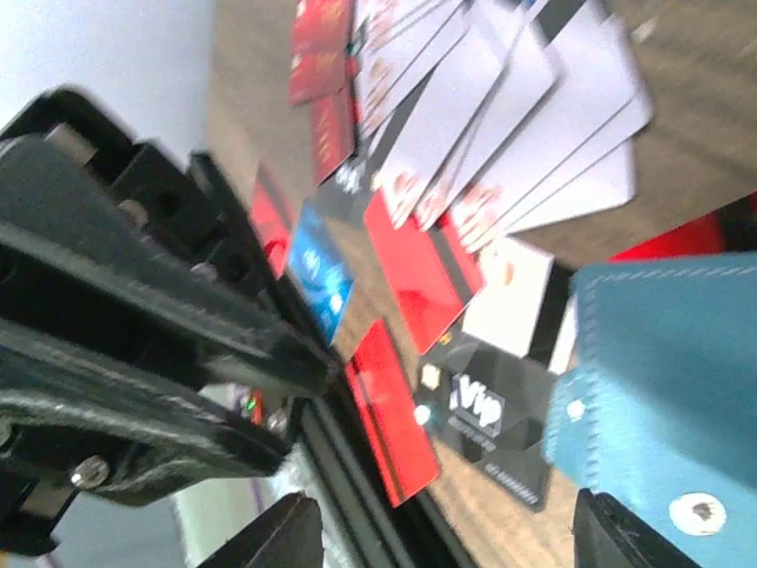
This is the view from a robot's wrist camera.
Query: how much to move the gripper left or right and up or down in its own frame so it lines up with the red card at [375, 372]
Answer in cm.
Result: Left by 3.8 cm / down by 7.1 cm.
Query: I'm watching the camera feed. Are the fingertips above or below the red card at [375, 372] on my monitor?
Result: Below.
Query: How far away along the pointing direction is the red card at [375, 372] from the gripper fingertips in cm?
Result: 18.0 cm.
